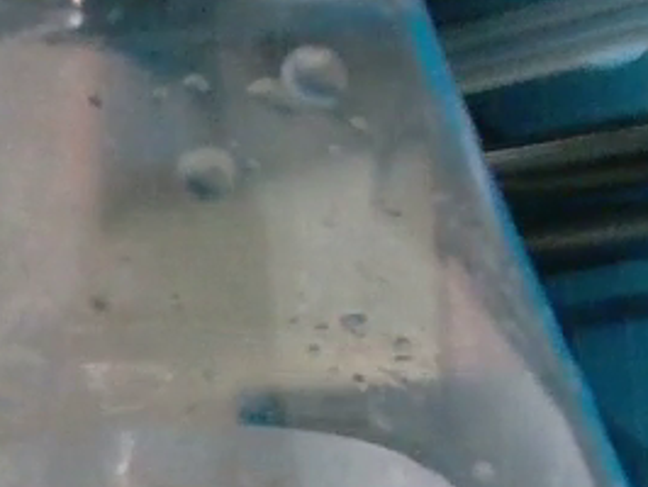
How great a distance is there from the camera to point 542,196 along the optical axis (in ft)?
1.836

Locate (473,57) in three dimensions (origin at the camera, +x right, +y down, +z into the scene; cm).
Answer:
(10.9, -13.7, 76.1)

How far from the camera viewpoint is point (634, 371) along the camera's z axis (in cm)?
69.1

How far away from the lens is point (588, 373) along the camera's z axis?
2.294 feet

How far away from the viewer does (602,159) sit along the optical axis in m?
0.553

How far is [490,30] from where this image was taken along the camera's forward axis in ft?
2.472

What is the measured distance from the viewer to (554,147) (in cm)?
54.3

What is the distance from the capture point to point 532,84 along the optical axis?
0.768 metres

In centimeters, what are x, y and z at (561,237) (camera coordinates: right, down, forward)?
(13.0, -0.1, 56.0)

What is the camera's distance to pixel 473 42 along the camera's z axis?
29.83 inches

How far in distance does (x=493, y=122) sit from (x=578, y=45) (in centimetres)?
7.8

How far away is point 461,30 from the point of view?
29.77 inches

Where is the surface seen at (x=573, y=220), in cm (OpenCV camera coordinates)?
(13.8, -1.1, 56.7)
